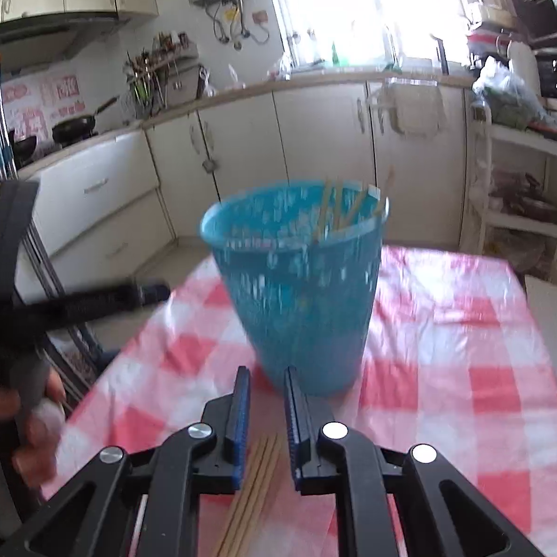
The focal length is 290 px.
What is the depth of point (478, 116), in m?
0.574
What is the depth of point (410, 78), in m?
0.667
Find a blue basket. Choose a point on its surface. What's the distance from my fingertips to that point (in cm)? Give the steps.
Where the fingertips would meet: at (270, 385), depth ≈ 12.9 cm
Blue basket: at (303, 297), depth ≈ 16.6 cm
Forward = object depth − fingertip depth = 16.6 − 12.9 = 3.7 cm
Right of the fingertips ≈ 1.9 cm
Down from the fingertips ≈ -4.1 cm
Total distance = √(forward² + right² + down²) = √(3.7² + 1.9² + (-4.1)²) = 5.8 cm
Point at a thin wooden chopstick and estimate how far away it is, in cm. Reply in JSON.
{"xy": [235, 515], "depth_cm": 16.9}
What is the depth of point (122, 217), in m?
1.220
